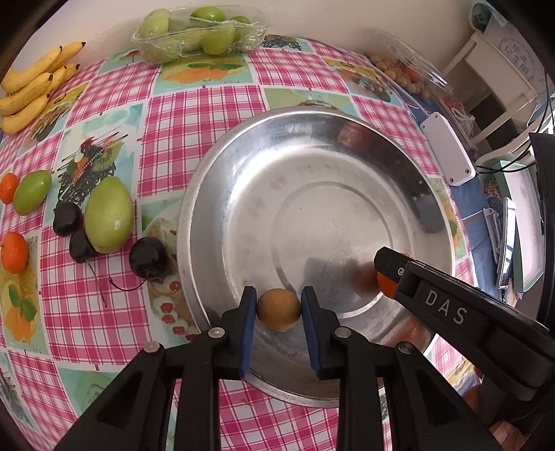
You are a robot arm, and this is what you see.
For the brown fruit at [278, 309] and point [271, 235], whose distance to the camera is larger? That's point [271, 235].
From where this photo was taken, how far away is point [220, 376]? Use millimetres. 62 millimetres from the camera.
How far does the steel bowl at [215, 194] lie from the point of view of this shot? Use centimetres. Maybe 13.5 centimetres.
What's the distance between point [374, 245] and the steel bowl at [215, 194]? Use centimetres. I'd say 13.8 centimetres.
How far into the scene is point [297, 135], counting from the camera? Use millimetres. The camera is 169 millimetres from point [297, 135].
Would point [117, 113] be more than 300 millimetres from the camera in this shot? No.
